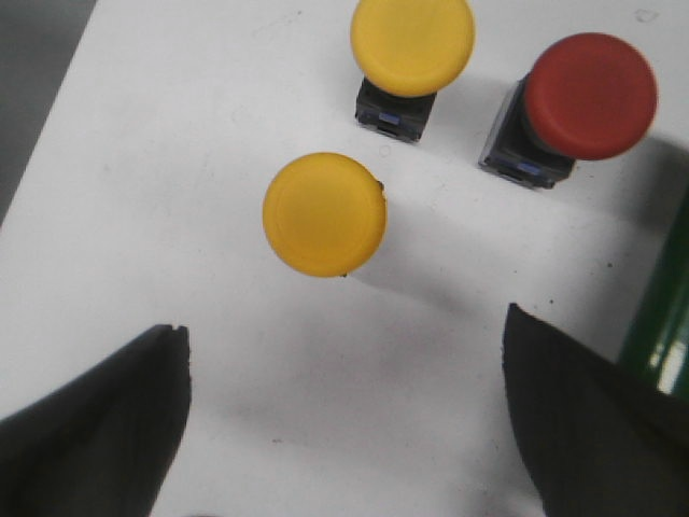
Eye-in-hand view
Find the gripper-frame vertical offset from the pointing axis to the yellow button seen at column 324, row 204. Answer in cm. The TCP, moving up or down in the gripper's own frame to center on the yellow button seen at column 324, row 204, needs to go 2.5 cm up.
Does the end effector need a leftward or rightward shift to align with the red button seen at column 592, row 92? To center on the red button seen at column 592, row 92, the arm must translate right.
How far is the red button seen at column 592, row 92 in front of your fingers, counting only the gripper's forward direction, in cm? Moving straight along its axis, the tool tip reaches the level of the red button seen at column 592, row 92 after 6.4 cm.
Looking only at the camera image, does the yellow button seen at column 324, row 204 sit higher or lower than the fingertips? The yellow button seen at column 324, row 204 is higher in the camera image.
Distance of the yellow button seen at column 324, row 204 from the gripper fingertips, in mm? The straight-line distance between the gripper tips and the yellow button seen at column 324, row 204 is 61 mm.
